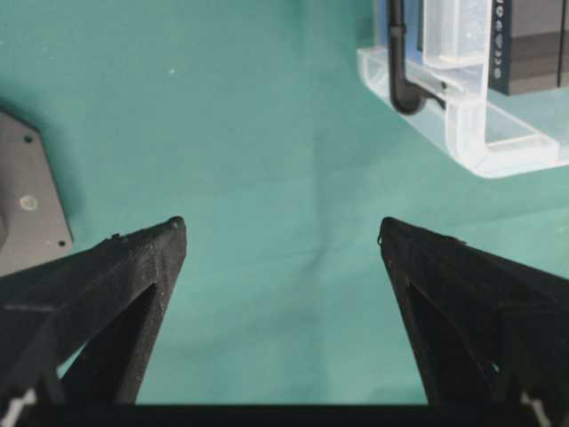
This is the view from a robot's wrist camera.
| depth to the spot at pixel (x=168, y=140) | 16 in |
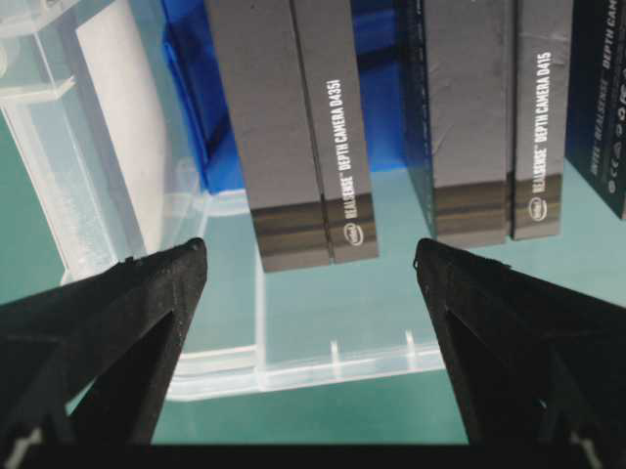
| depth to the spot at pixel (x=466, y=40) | 9 in |
